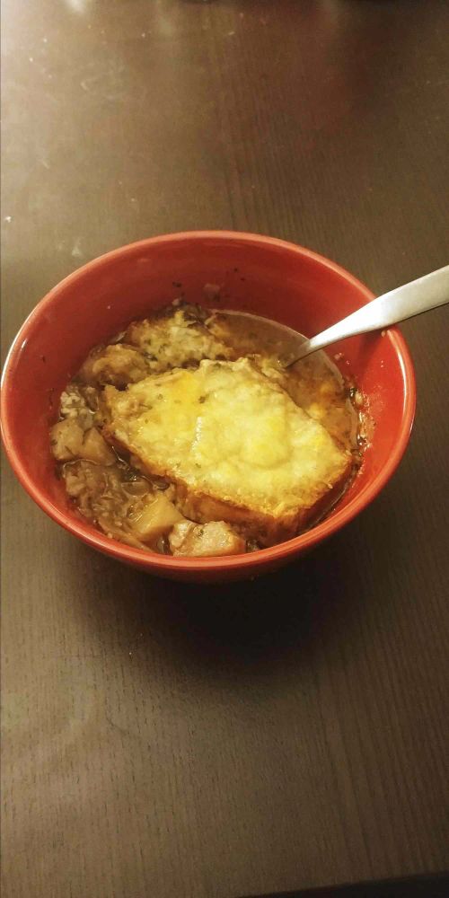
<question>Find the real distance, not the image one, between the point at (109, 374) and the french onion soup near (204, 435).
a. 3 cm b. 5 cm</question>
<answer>b</answer>
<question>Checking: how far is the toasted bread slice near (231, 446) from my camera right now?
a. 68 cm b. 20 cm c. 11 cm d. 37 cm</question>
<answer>d</answer>
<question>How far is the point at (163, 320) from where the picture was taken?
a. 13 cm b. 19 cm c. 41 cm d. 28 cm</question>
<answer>c</answer>
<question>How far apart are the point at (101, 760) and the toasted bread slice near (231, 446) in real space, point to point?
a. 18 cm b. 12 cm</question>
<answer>b</answer>
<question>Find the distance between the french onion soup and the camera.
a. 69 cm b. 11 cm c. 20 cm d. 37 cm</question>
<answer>d</answer>
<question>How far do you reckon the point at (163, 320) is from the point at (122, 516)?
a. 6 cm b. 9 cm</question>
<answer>b</answer>
